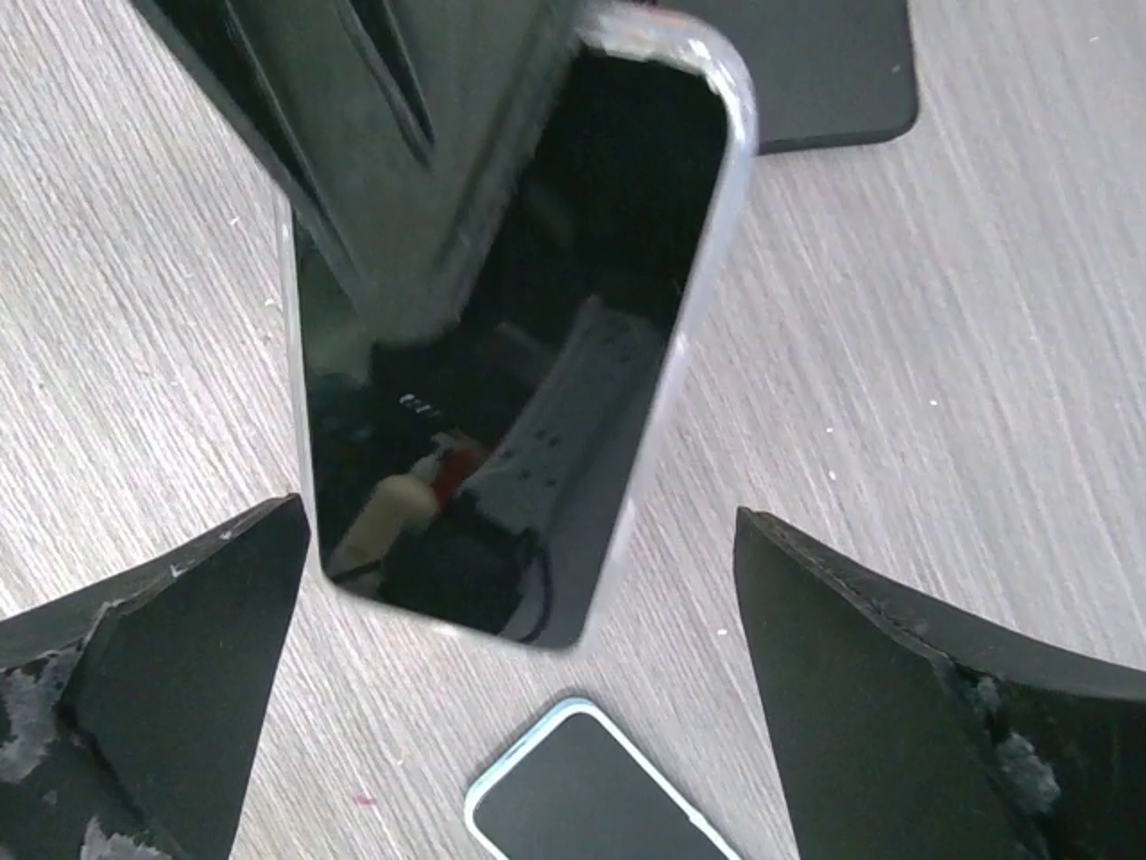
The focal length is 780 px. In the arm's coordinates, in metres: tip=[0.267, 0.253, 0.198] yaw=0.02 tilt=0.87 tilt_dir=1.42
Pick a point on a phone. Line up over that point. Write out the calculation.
Phone: at (572, 801)
Spot straight below the gripper: (503, 510)
Error right in the picture ≈ 0.059 m
Error up in the picture ≈ -0.153 m
Picture right, in the arm's axes = (cos(yaw), sin(yaw)) = (cos(0.02), sin(0.02)) = (1.000, 0.020)
Picture up, in the arm's axes = (-sin(yaw), cos(yaw)) = (-0.020, 1.000)
Move = error right × picture right + error up × picture up = 0.059 × (1.000, 0.020) + (-0.153) × (-0.020, 1.000) = (0.062, -0.152) m
Target = tip + move = (0.267, 0.253) + (0.062, -0.152) = (0.329, 0.101) m
Length of the move = √(0.062² + (-0.152)²) = 0.164 m
Already lined up (within 0.02 m)? 0.164 ≥ 0.02, so no
